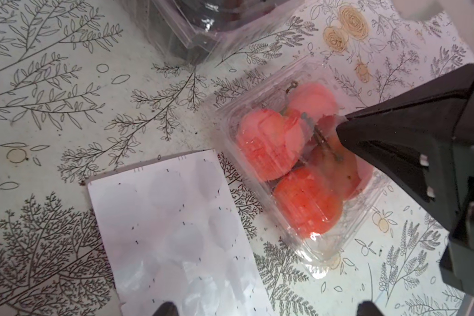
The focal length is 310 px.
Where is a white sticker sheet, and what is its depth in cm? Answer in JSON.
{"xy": [175, 234], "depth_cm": 16.7}
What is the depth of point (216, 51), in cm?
17.5
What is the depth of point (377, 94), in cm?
28.7
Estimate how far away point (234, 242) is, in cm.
18.0
